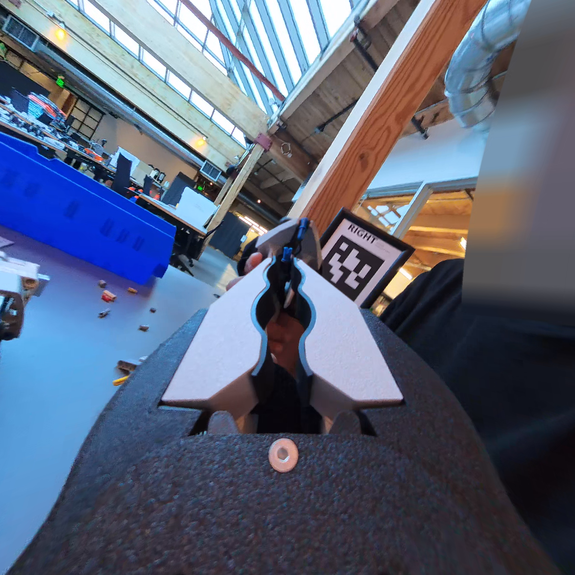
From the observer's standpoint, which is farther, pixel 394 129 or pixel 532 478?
pixel 394 129

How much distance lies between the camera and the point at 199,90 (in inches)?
176.09

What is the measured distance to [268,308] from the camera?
105mm

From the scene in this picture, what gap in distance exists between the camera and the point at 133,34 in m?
3.944

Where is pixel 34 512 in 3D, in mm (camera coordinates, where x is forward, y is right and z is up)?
(113, -119, -106)

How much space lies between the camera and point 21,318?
0.149 m

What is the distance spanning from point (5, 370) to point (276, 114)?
5536mm

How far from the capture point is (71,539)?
0.132 ft

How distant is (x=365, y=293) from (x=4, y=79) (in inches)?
297.06

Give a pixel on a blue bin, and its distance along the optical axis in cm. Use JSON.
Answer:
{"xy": [78, 211], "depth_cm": 35.5}

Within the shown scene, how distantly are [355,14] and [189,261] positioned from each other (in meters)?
3.889

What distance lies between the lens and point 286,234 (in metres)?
0.180

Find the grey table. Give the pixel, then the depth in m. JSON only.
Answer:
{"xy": [62, 358], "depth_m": 0.198}

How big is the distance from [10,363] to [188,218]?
4138mm

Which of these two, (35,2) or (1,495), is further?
(35,2)

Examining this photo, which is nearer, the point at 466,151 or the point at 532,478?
the point at 532,478

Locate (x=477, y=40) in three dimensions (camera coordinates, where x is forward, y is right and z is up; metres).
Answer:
(1.383, 1.091, 1.414)

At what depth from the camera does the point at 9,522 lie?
107mm

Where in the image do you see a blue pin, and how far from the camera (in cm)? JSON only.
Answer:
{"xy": [285, 250], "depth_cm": 14.7}

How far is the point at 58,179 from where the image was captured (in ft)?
1.094
